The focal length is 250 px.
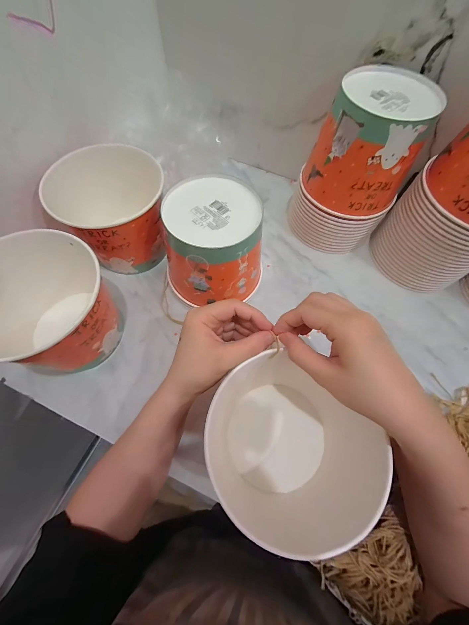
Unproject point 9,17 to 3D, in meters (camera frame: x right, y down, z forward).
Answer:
(-0.244, -0.320, 0.277)

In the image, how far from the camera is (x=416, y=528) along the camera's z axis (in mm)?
253

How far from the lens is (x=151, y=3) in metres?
0.41

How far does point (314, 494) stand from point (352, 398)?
190 mm

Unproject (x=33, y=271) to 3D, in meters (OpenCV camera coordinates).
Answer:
(-0.290, -0.059, 0.369)

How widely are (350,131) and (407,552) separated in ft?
1.60

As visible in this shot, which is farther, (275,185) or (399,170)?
(275,185)

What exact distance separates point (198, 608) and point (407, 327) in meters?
0.46

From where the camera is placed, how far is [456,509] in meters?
0.20

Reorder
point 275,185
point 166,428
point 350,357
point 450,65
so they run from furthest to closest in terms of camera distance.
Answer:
1. point 275,185
2. point 450,65
3. point 166,428
4. point 350,357

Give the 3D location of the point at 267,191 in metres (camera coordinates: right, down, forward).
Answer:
(0.068, -0.252, 0.531)

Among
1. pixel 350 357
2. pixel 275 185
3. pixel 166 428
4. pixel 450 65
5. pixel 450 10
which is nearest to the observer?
pixel 350 357

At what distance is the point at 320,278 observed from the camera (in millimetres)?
463

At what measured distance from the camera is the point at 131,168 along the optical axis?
18.57 inches

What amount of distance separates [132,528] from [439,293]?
1.916 feet

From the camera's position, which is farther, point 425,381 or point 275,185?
point 275,185

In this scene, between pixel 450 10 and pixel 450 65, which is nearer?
pixel 450 10

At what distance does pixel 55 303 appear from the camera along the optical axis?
415 mm

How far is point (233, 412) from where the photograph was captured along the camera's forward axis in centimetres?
35.1

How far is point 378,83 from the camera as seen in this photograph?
339 mm

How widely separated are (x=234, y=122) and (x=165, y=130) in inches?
6.62

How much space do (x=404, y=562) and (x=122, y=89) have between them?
2.445 feet

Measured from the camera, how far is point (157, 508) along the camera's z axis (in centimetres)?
43.5
